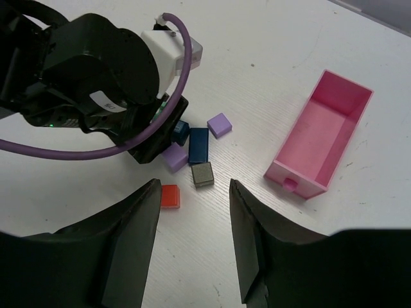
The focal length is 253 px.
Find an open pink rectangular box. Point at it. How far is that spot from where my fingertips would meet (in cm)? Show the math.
Where the fingertips would meet: pixel (195, 185), depth ≈ 14.9 cm
Open pink rectangular box: pixel (321, 138), depth ≈ 40.1 cm
Forward = object depth - fingertip depth = 40.1 - 14.9 = 25.2 cm
Right of the fingertips ≈ 19.2 cm
Down from the fingertips ≈ -4.7 cm
Distance = sqrt(forward^2 + right^2 + down^2) = sqrt(25.2^2 + 19.2^2 + (-4.7)^2) = 32.0 cm
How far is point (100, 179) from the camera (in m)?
0.396
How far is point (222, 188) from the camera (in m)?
0.384
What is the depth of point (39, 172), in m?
0.403
